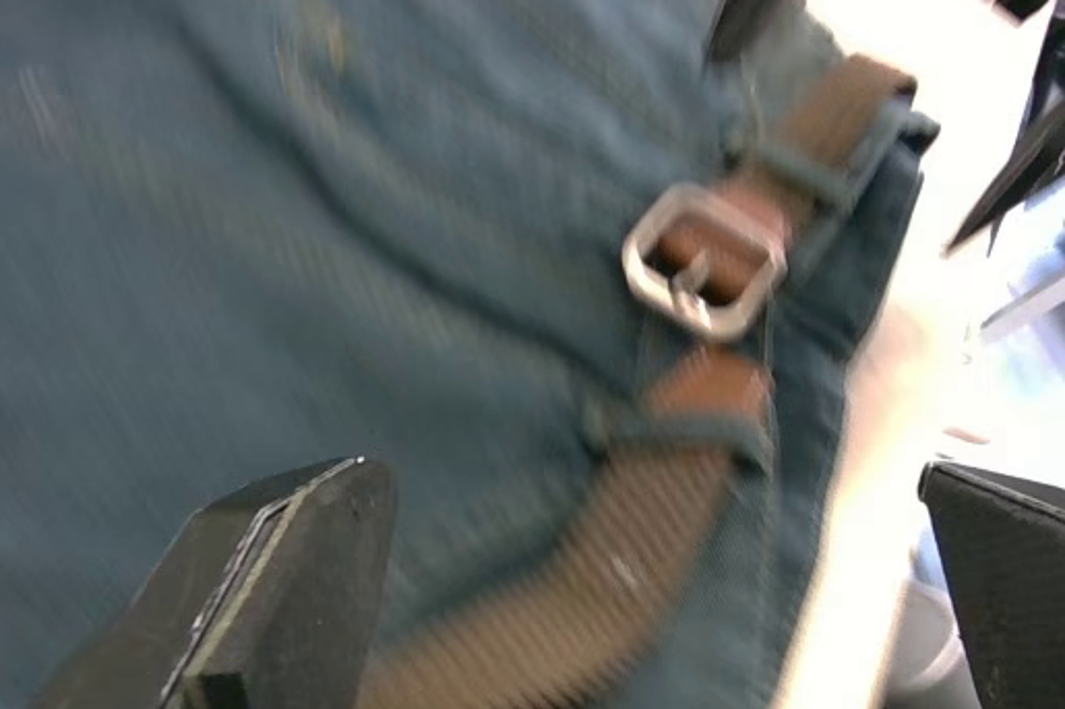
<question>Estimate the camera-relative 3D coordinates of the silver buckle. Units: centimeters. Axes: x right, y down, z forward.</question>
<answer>(1.8, -4.2, 21.5)</answer>
